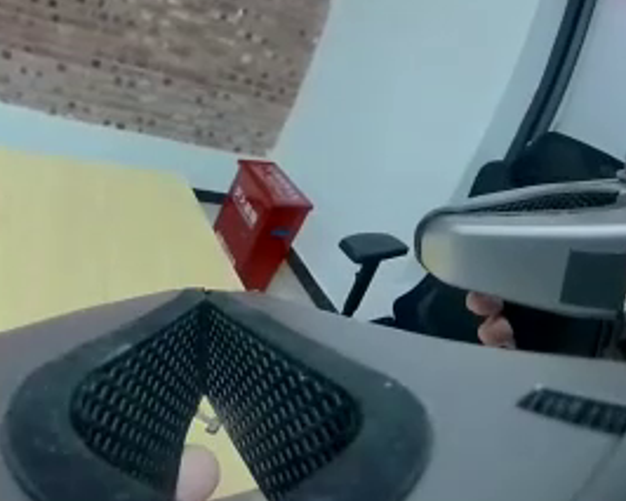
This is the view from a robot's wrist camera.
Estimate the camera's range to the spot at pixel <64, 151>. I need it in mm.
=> 1427 mm
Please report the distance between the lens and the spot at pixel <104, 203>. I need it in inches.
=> 19.6 in
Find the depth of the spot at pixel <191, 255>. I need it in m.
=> 0.515 m
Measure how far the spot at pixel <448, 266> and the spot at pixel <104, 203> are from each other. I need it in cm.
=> 51.6 cm
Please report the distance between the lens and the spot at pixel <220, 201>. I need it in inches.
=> 82.9 in
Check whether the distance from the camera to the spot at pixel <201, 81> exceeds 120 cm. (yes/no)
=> Yes
